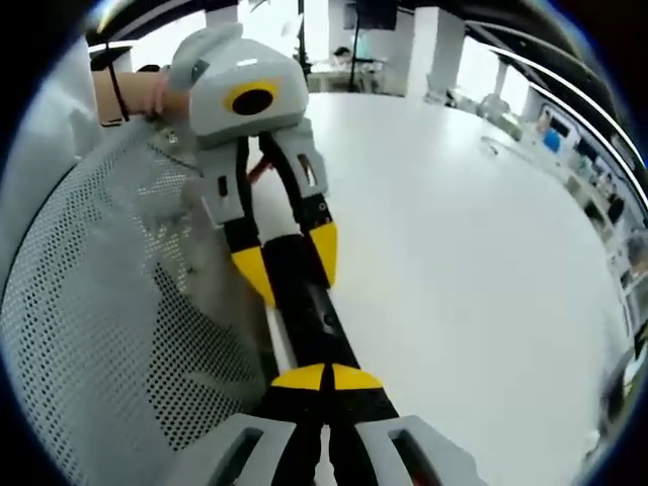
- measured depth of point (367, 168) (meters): 0.28
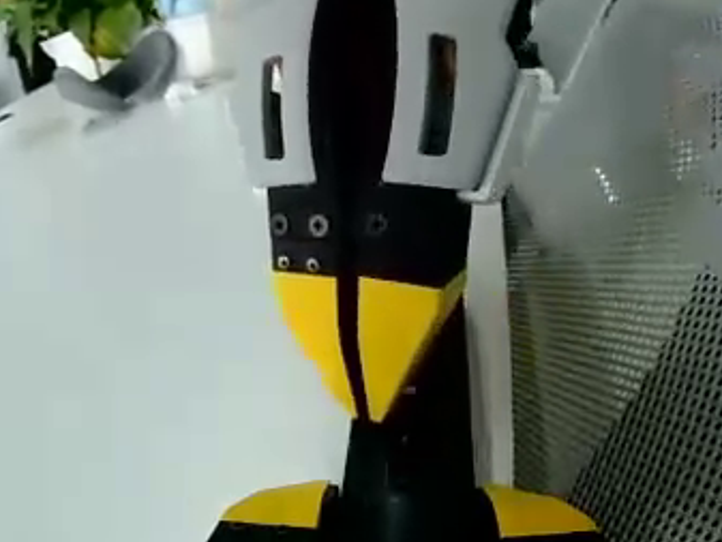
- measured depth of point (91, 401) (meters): 0.16
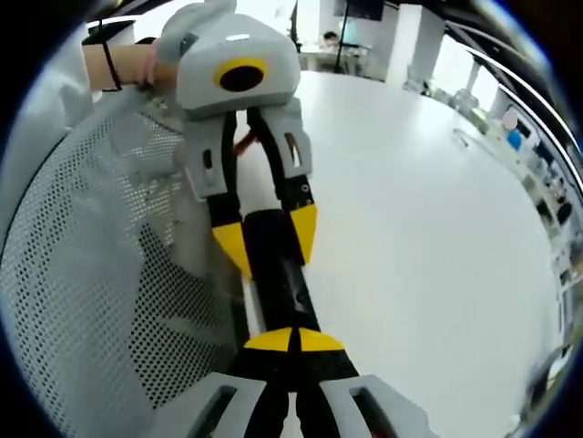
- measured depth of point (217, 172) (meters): 0.12
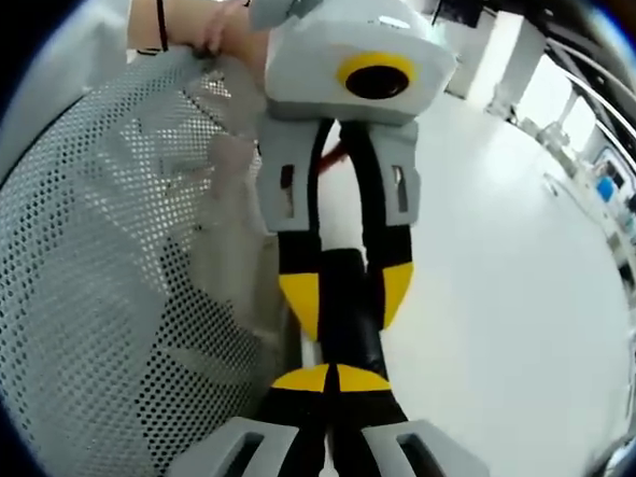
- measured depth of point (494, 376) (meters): 0.12
